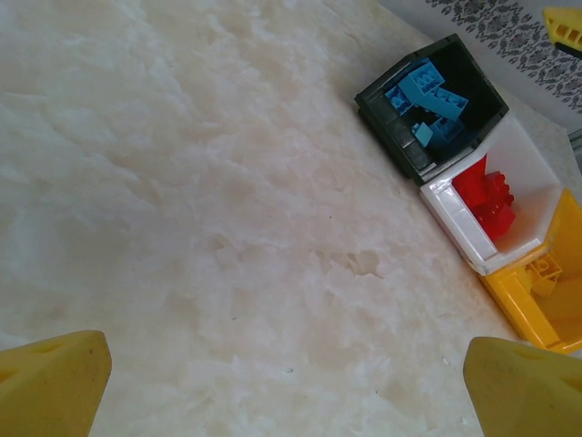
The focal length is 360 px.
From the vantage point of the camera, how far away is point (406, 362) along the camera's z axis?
0.328m

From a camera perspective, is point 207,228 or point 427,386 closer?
point 207,228

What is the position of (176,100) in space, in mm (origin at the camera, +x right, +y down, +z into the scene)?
(-92, -103, 303)

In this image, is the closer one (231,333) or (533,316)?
(231,333)

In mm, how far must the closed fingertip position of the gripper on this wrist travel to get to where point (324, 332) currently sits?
212

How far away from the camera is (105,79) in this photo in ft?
0.907

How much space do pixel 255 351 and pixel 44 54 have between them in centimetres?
26.7

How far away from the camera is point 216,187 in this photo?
29.3 centimetres

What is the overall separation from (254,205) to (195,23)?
0.629 ft

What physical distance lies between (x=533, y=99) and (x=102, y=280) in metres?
0.833

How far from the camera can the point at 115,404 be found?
20.8cm

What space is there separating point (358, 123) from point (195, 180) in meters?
0.219

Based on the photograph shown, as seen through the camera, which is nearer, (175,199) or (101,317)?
(101,317)

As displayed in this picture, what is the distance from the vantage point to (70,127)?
0.822ft

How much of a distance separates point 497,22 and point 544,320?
473mm

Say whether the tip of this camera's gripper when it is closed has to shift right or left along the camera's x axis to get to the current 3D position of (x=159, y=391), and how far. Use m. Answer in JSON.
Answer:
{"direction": "left", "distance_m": 0.079}

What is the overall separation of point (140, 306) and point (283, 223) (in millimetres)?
134

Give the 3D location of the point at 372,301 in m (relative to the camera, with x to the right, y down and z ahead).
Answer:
(0.081, 0.075, 0.333)

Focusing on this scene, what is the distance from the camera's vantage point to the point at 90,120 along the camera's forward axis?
0.851 ft

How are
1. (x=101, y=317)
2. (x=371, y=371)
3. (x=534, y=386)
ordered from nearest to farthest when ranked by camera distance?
1. (x=534, y=386)
2. (x=101, y=317)
3. (x=371, y=371)

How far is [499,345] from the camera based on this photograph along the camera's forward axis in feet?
0.271

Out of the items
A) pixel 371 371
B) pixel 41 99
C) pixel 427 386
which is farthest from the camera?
pixel 427 386

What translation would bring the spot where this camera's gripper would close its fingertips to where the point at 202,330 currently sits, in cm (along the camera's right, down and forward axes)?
(-5.8, 4.1, 15.4)

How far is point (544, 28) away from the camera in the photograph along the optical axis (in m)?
0.581

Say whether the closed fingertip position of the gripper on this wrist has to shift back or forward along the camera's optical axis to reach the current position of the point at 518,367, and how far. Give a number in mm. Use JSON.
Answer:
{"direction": "back", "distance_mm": 20}

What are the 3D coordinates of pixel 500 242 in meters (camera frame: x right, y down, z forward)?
(0.247, 0.024, 0.407)

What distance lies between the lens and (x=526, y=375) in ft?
0.235
